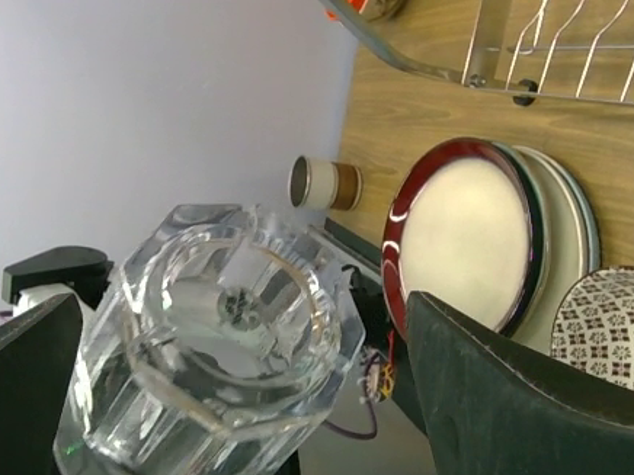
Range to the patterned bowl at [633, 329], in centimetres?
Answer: roughly 35.2 cm
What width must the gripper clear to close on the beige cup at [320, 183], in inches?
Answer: roughly 2.6 in
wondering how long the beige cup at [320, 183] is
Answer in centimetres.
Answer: roughly 10.3 cm
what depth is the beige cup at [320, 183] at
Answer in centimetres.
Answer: roughly 78.2 cm
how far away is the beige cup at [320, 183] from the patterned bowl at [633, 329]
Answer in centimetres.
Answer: roughly 47.2 cm
